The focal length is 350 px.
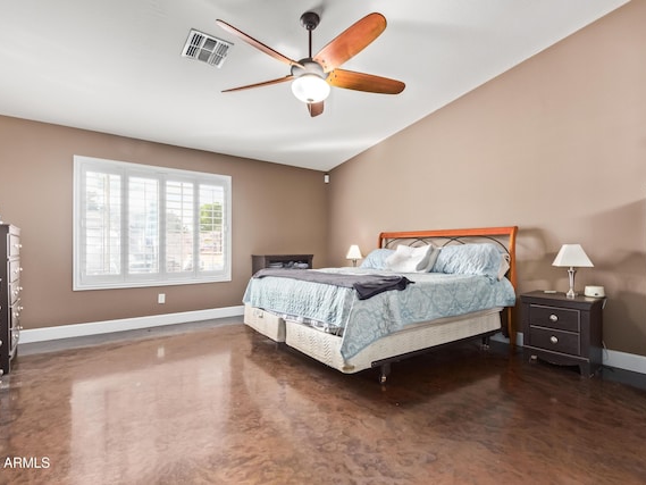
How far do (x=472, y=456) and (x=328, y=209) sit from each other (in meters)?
5.24

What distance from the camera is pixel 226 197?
5.54m

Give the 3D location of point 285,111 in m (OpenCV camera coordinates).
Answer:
(-0.45, -1.58, 4.20)

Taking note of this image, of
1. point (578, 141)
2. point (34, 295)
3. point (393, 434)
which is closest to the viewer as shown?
point (393, 434)

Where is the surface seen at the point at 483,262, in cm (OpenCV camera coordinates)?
(171, 22, 366)

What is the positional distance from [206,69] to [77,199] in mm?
2510

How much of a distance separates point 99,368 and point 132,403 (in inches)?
39.7

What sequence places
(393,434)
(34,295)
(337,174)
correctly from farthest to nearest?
(337,174), (34,295), (393,434)

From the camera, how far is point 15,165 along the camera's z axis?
160 inches

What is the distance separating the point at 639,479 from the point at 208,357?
10.8ft

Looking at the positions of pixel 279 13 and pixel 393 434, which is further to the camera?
pixel 279 13

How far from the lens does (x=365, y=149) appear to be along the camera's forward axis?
5812 millimetres

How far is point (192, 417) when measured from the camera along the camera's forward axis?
7.49 ft

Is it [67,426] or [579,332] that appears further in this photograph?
[579,332]

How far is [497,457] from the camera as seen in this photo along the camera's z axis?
1791mm

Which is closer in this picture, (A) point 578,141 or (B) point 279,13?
(B) point 279,13

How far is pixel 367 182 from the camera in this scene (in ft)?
19.1

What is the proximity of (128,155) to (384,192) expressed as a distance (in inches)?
145

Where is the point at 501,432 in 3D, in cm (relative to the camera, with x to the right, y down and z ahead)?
(106, 113, 203)

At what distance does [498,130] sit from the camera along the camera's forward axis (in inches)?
156

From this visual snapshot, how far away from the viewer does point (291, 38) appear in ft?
9.55

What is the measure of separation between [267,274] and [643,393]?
342cm

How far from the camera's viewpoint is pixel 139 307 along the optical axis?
189 inches
